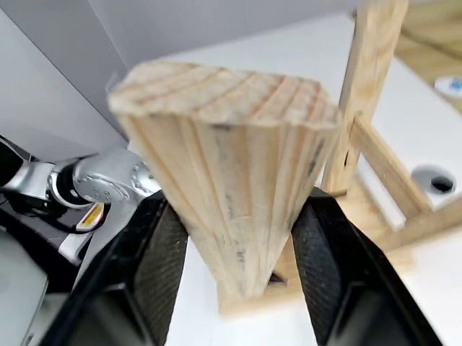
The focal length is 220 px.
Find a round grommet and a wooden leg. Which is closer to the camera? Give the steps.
Round grommet: at (433, 180), depth ≈ 34.6 cm
Wooden leg: at (224, 158), depth ≈ 5.7 cm
Compare the depths: 5.7 < 34.6
Closer: wooden leg
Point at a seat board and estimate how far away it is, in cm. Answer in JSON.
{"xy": [234, 173], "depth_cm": 5.8}
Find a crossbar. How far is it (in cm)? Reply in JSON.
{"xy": [386, 169], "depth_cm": 21.3}
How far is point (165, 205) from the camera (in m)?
0.070
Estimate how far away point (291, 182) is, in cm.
6.0
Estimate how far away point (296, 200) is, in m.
0.066
